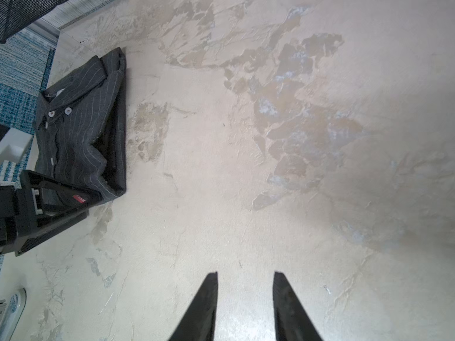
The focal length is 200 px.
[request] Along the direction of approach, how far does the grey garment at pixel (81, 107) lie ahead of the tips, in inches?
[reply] Around 12.2 in.
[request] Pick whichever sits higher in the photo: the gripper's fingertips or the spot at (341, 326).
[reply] The gripper's fingertips.
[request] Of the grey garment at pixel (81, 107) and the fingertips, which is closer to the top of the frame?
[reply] The grey garment at pixel (81, 107).
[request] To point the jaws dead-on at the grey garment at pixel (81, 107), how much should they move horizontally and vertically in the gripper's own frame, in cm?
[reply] Left 29.1 cm / up 2.9 cm.
